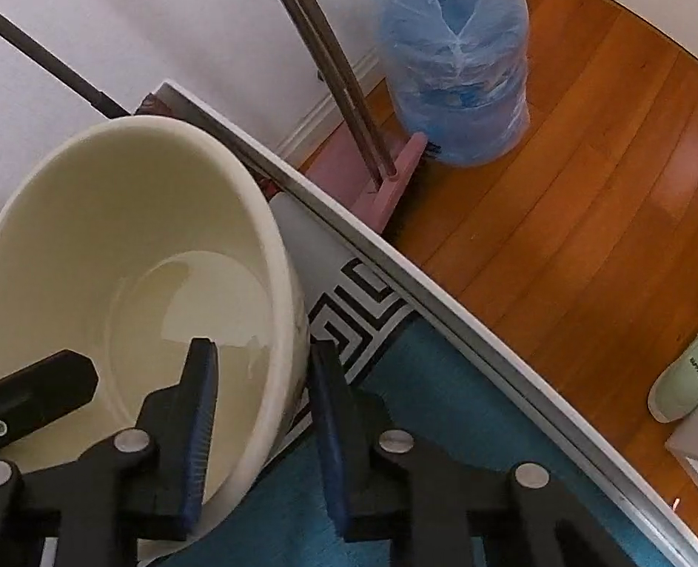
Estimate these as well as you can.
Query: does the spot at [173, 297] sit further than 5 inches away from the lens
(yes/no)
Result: Yes
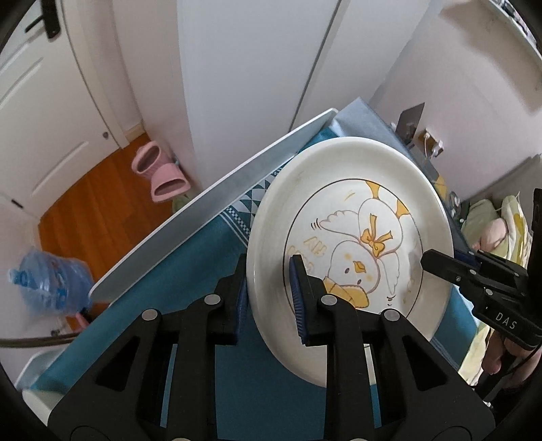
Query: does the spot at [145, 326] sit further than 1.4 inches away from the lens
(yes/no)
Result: Yes
